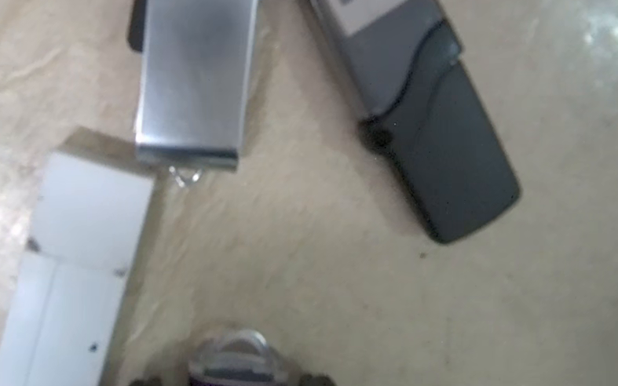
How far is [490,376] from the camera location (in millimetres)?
114

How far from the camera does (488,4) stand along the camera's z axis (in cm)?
9.7

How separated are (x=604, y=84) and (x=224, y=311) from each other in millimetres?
80

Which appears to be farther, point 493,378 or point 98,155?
point 493,378

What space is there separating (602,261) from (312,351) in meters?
0.057

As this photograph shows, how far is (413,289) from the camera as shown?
10.7 centimetres

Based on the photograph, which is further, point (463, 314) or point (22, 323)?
point (463, 314)

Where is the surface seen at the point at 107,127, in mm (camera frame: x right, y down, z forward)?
(-36, -11, 89)

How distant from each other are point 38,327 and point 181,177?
3.4 cm

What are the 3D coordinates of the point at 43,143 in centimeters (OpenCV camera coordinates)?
(-4.7, -0.8, 8.8)

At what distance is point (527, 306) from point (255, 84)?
0.215ft

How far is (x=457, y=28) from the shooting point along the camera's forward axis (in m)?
0.097

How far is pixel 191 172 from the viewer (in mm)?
94

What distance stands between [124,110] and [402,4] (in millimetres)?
50

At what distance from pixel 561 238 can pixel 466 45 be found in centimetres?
3.9

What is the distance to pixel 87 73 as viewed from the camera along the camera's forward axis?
86 mm

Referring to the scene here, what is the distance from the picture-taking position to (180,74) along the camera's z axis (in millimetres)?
80

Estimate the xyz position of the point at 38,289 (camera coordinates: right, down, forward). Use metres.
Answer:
(-0.046, 0.015, 0.087)

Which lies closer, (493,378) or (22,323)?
(22,323)

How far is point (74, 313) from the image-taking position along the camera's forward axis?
0.291 feet

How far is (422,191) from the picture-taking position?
3.74 inches
